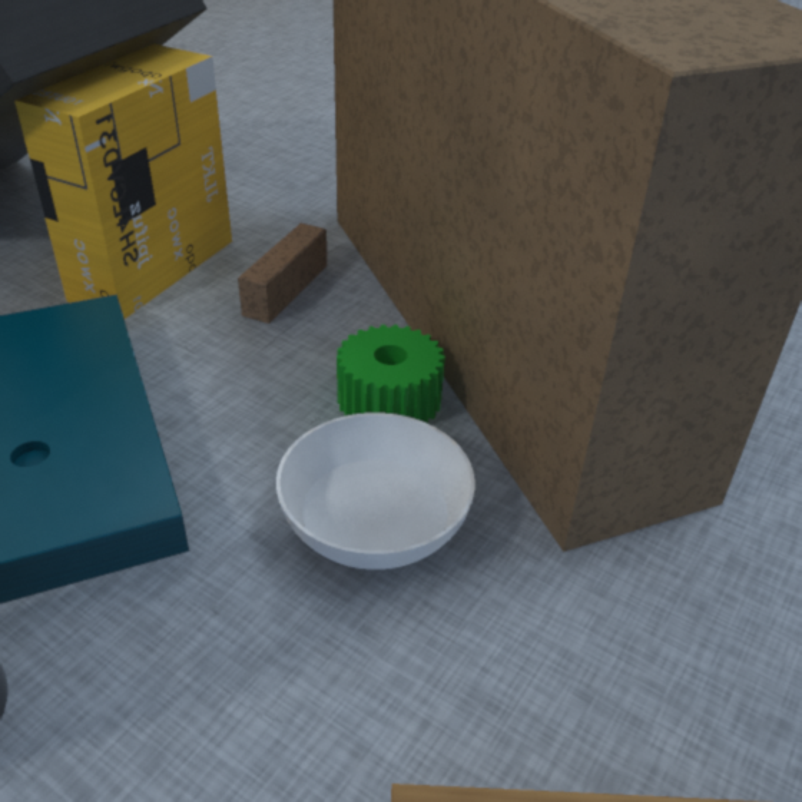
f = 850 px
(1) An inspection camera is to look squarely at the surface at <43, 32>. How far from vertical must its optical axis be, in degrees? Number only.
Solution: 55
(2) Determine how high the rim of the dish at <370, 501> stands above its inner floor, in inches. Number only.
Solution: 0.6
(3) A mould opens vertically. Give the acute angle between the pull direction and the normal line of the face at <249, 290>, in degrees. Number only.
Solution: 90
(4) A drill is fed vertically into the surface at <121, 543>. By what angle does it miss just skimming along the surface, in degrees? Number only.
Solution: 0
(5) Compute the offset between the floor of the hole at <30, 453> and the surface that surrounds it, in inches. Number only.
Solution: 0.2
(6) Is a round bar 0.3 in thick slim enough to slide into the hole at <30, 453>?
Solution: Yes.
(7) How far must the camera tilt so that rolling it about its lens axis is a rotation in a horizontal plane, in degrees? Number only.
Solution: 50
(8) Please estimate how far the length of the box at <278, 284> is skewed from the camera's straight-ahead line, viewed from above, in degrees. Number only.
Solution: 22
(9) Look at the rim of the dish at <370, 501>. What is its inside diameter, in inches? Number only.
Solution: 2.6
